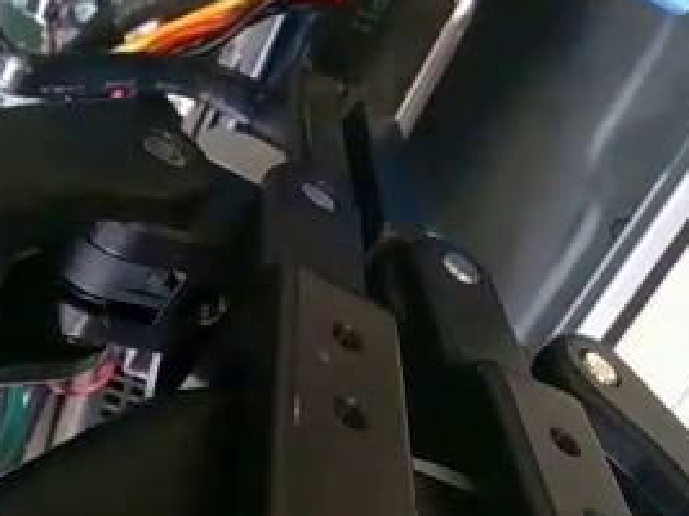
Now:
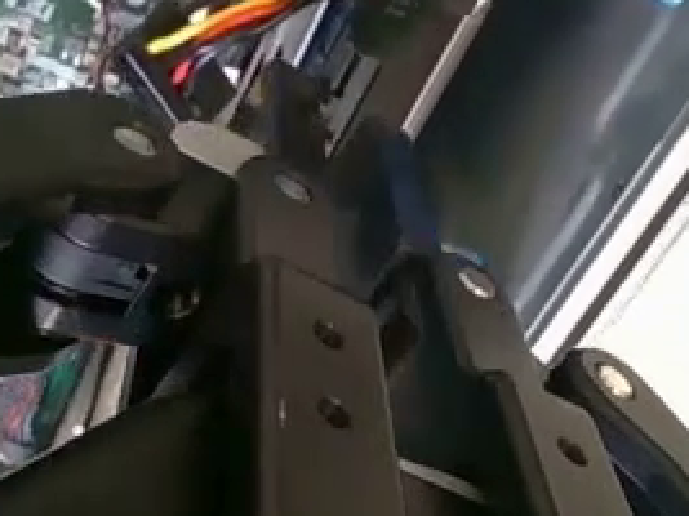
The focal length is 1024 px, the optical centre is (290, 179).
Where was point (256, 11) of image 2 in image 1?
[209, 23]
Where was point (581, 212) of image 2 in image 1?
[577, 249]
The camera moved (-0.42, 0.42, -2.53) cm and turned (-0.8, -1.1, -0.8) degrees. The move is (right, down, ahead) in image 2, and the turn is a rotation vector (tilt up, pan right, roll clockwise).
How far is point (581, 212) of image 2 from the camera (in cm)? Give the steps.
In image 1: (577, 249)
Lens distortion: small
With the camera's turn undone = (577, 249) rotated by (0.8, 1.1, 0.8) degrees = (597, 239)
Disparity in y = 239 - 212 = 27 px
Pixels from centre = 239 - 179 = 60 px
Depth = (focal length * move down - pixels from centre * move ahead) / disparity = (1024 * 0.42 - 60 * (-2.53)) / 27 = (430.08 - (-151.8)) / 27 = 581.88 / 27 = 21.6 cm
